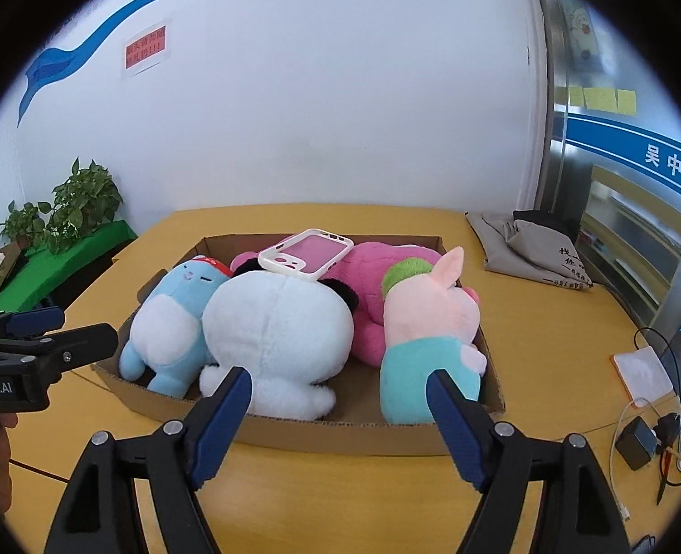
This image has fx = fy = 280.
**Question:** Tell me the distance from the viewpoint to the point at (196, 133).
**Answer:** 81.6 cm

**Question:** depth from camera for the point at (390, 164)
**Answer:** 83.8 cm

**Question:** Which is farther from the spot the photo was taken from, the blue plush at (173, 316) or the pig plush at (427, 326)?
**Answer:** the blue plush

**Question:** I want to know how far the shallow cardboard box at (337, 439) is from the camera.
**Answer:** 21.4 cm

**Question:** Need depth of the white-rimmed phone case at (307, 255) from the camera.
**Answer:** 36.0 cm

